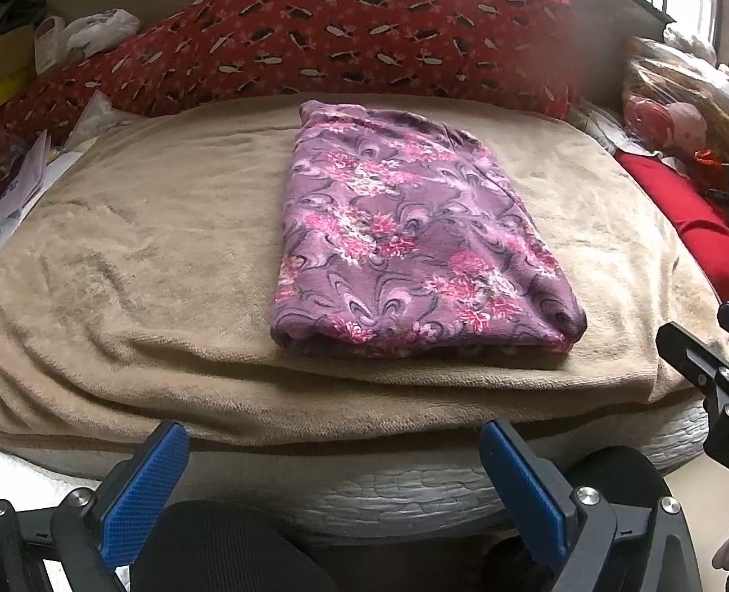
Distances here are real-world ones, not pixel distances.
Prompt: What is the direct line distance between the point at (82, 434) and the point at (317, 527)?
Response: 20.3 cm

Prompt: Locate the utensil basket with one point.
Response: I can't spot any utensil basket.

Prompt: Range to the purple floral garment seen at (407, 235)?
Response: 24.4 cm

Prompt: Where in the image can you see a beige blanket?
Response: (137, 269)

